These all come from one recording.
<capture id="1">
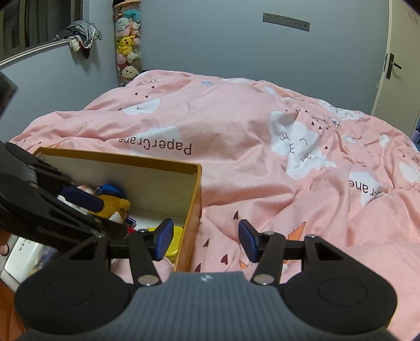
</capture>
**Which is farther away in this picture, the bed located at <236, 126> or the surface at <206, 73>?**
the surface at <206, 73>

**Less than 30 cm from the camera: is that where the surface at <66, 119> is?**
no

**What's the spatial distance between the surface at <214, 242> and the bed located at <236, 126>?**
about 22.4 cm

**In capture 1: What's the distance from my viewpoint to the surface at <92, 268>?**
about 5.6 cm

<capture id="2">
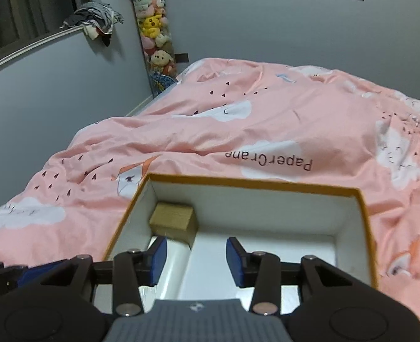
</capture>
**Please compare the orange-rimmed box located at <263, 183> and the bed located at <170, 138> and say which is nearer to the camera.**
the orange-rimmed box

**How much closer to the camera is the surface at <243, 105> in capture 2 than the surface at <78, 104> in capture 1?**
77.7 cm

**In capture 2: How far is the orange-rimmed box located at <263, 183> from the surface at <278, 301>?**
about 23.7 cm

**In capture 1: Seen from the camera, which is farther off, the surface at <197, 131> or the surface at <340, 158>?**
the surface at <340, 158>

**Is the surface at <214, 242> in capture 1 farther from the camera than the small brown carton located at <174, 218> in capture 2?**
no

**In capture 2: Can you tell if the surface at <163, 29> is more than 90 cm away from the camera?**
yes

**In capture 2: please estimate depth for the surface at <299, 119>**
about 45.7 cm

